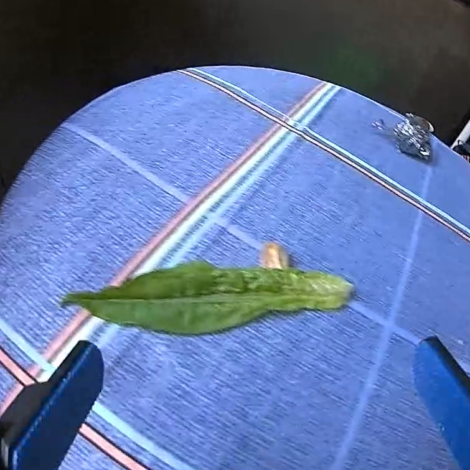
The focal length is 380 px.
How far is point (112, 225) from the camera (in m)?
0.25
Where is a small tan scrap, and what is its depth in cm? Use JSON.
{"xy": [274, 255], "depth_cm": 26.3}
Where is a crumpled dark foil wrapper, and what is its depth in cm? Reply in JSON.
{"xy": [412, 135], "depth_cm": 41.2}
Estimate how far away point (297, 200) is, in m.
0.32
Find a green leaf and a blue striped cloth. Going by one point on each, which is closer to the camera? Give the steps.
Green leaf: pixel (211, 297), depth: about 23.5 cm
Blue striped cloth: pixel (259, 442), depth: about 19.0 cm
Depths: 19.0 < 23.5
Closer to the camera: blue striped cloth
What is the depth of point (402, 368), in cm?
24.7
